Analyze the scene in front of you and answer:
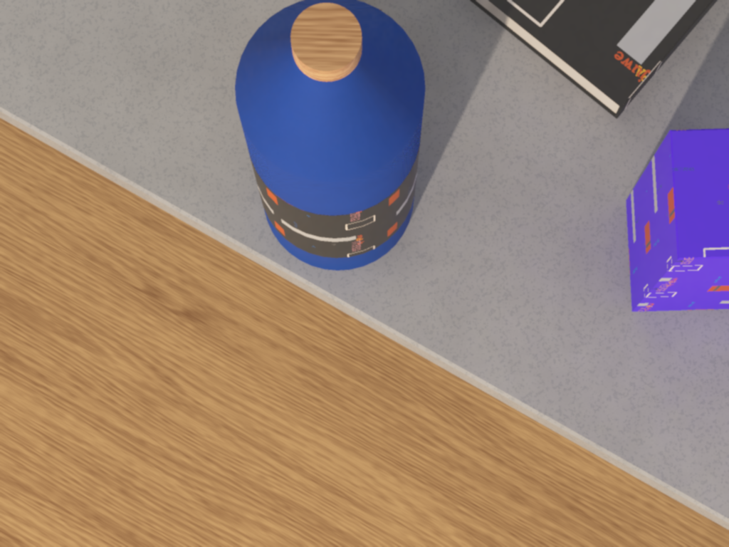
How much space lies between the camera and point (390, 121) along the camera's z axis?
851 millimetres

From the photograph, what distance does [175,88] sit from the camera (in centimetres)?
111.2

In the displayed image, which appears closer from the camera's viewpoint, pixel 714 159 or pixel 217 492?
pixel 714 159

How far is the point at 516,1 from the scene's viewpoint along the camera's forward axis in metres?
1.095

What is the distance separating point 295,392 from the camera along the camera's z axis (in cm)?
170.5

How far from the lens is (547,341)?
1085mm

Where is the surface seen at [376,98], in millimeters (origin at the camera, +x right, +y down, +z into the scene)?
(6, -77, 836)

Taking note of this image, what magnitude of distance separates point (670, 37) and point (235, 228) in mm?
275

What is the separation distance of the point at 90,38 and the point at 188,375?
24.96 inches

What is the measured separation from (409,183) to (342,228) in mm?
42

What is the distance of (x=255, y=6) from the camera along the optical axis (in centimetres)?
112.1

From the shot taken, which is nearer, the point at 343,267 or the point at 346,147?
the point at 346,147

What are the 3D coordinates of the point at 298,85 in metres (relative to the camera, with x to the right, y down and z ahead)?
(-0.029, -0.082, 0.821)

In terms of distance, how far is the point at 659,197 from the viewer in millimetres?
976

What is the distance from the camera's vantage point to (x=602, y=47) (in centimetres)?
109.0

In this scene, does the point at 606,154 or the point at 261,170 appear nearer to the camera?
the point at 261,170

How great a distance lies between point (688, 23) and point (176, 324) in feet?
2.442
